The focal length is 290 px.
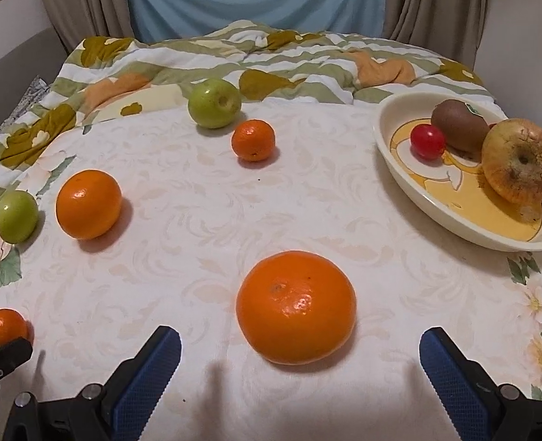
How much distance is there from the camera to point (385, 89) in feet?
2.28

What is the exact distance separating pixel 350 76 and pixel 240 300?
707 mm

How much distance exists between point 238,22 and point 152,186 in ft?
3.97

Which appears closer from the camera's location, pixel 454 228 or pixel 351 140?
pixel 454 228

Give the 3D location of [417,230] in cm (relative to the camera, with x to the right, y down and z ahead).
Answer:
(10.3, 0.6, 18.3)

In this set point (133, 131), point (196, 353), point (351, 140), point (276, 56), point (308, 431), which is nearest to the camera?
point (308, 431)

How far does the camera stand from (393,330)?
5.65 inches

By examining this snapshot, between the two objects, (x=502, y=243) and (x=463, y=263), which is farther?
(x=463, y=263)

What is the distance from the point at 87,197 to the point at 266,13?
4.743 ft

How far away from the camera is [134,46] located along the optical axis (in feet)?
2.63

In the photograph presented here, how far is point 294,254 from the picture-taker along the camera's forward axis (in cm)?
13.9

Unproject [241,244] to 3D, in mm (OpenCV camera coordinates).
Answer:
(-20, 16, 190)

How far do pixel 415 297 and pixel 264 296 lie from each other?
0.10m

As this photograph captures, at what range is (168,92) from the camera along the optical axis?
0.68 m

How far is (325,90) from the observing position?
0.57 metres

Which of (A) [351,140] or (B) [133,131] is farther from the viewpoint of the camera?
(B) [133,131]

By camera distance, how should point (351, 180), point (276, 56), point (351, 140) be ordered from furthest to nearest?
point (276, 56) → point (351, 140) → point (351, 180)

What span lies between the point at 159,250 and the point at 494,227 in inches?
10.00

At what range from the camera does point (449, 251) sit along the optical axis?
17.0 cm

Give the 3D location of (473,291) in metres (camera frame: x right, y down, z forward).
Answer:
(0.133, 0.044, 0.150)

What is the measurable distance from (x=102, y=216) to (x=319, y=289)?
0.17 meters

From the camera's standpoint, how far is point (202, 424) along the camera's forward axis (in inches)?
4.77

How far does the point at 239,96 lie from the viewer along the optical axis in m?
0.27
